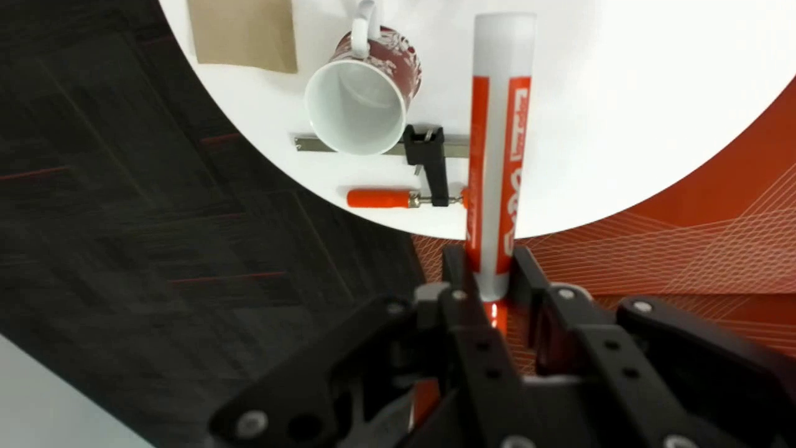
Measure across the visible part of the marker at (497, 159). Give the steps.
Physical size ≈ 1.6 cm
Endpoints: (469, 158), (523, 160)
Apparent size = √((523 − 469)² + (160 − 158)²) = 54 px
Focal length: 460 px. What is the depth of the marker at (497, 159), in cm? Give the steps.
Depth = focal length × physical size / apparent size = 460 × 1.6 / 54 = 13.6 cm
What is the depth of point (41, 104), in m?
1.602
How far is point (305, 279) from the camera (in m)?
2.046
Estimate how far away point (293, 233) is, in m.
1.845
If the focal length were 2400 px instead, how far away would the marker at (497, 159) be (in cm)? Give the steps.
Depth = focal length × physical size / apparent size = 2400 × 1.6 / 54 = 71.1 cm
